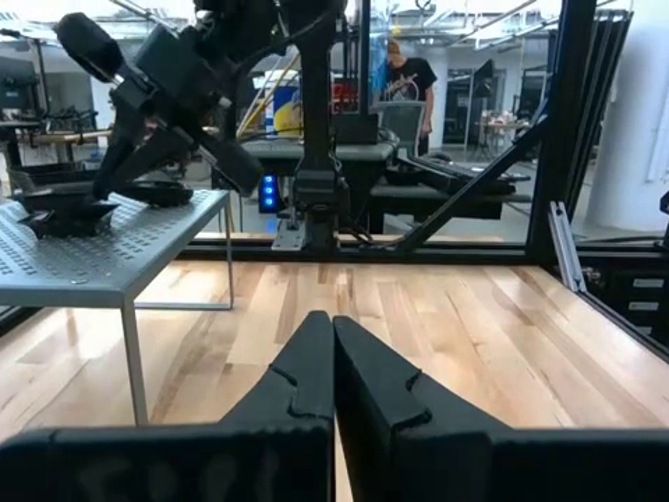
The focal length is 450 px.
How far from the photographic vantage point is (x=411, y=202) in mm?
1159

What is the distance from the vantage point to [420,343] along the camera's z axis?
550 mm

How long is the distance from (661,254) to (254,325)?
706 millimetres

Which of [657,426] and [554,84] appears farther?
[554,84]

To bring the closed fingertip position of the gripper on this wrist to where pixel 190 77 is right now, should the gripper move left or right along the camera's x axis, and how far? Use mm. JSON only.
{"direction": "left", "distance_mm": 106}

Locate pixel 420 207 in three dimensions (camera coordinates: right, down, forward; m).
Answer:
(0.212, -0.110, 1.164)

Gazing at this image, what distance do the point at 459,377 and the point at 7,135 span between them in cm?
370.8

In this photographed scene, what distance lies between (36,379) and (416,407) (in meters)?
0.50

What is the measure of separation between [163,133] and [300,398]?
0.32 meters

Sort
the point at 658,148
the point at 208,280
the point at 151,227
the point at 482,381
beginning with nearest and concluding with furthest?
the point at 151,227
the point at 482,381
the point at 208,280
the point at 658,148

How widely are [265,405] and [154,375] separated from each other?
442 mm

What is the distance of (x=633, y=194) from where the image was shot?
11.908ft

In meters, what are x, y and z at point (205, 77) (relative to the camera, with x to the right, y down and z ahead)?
(-0.096, -0.128, 0.326)

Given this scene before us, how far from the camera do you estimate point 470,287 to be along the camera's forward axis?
2.370 ft

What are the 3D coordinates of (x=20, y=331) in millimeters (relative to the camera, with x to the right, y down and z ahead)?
(-390, 99, 522)

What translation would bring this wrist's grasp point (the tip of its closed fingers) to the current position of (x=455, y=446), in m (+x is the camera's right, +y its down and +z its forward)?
(0.012, 0.000, -0.063)

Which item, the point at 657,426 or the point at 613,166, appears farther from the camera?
the point at 613,166

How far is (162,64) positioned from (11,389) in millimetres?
350

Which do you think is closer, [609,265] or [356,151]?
[609,265]

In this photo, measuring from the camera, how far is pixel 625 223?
3.69 m

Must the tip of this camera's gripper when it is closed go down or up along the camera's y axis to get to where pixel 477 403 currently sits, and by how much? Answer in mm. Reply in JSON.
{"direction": "down", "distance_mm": 127}

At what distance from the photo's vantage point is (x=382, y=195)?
3.796 ft

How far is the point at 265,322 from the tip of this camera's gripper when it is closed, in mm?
484

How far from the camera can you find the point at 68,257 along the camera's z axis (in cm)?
29.4

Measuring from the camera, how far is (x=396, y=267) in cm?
80.2

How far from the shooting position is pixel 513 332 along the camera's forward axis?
0.59 m

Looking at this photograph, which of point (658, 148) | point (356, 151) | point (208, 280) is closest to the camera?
point (208, 280)
